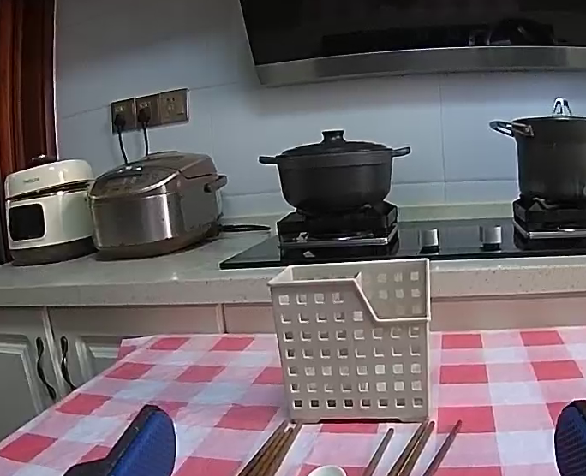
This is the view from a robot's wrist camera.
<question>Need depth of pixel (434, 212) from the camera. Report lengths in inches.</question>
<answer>Approximately 50.1 in.</answer>
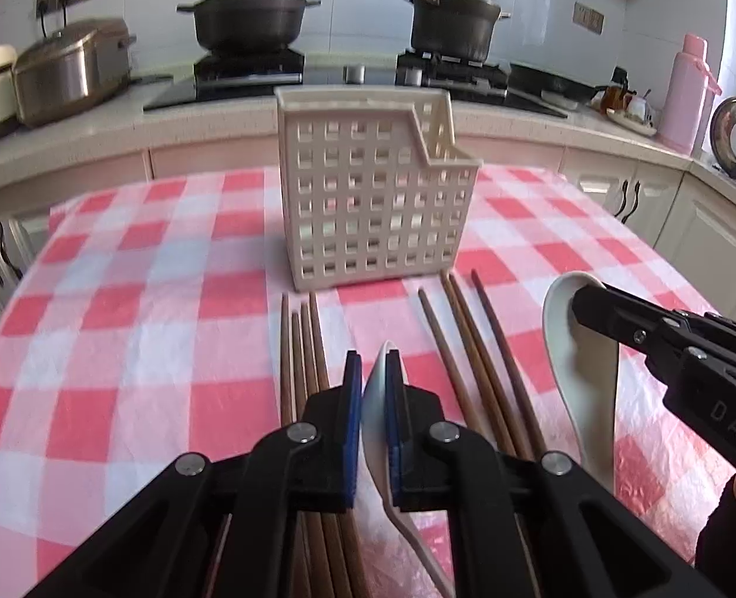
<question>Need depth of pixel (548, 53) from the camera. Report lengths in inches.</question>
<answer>Approximately 38.7 in.</answer>
